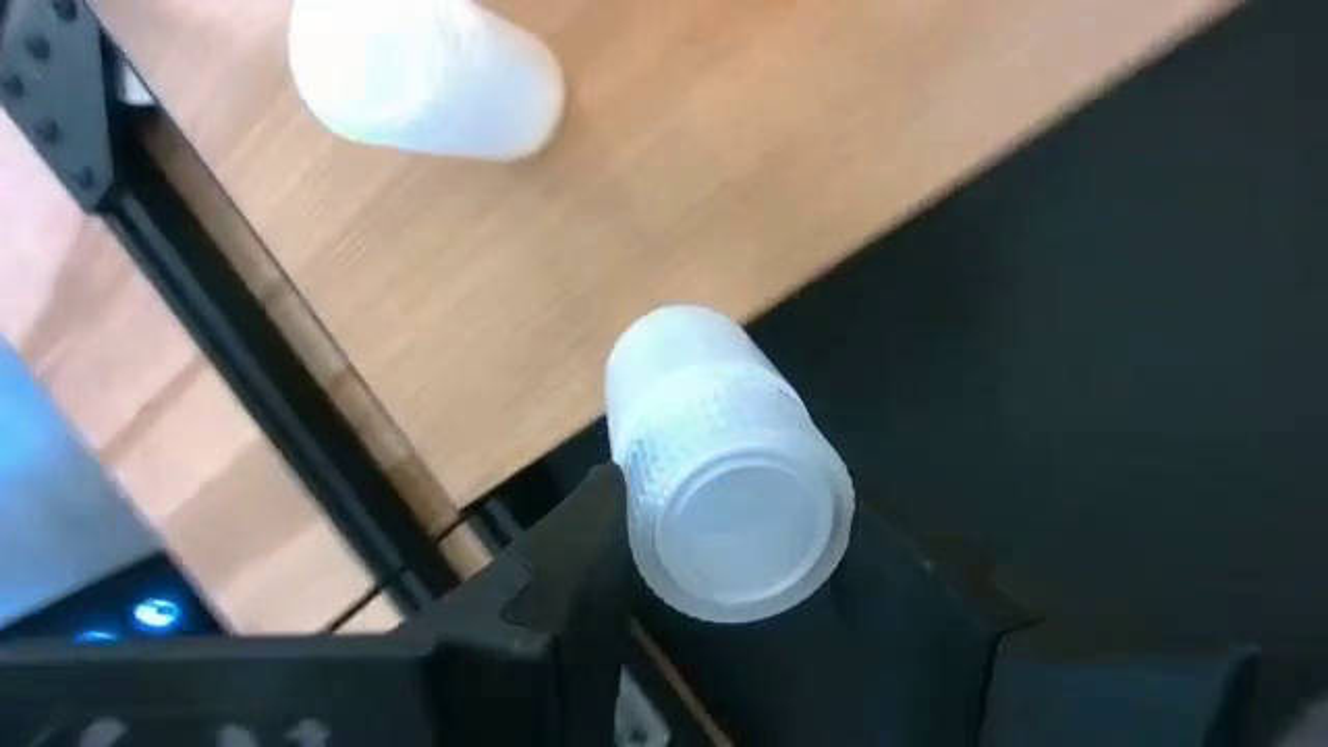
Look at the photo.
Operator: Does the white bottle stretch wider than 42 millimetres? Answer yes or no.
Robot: No
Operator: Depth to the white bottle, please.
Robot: 86 millimetres
